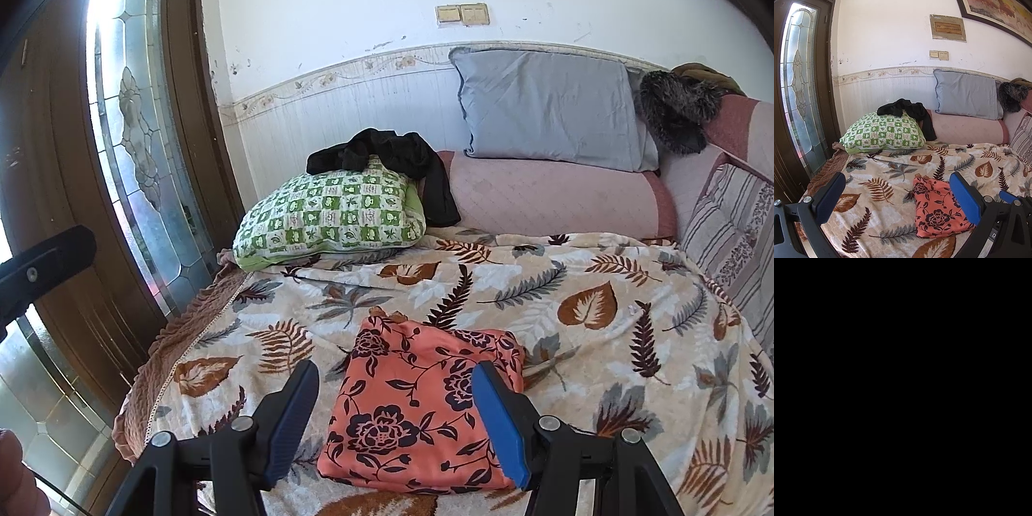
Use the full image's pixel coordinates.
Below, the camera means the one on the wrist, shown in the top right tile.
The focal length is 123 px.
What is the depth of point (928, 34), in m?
0.770
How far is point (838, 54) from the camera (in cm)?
97.3
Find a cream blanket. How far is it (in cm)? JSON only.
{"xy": [877, 220], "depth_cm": 35.2}
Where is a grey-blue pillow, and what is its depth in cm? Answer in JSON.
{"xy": [967, 94], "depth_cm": 81.5}
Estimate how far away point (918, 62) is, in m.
0.904
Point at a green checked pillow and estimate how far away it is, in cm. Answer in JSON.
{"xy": [883, 133], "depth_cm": 71.7}
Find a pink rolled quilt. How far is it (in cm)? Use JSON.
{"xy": [967, 127], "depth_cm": 79.1}
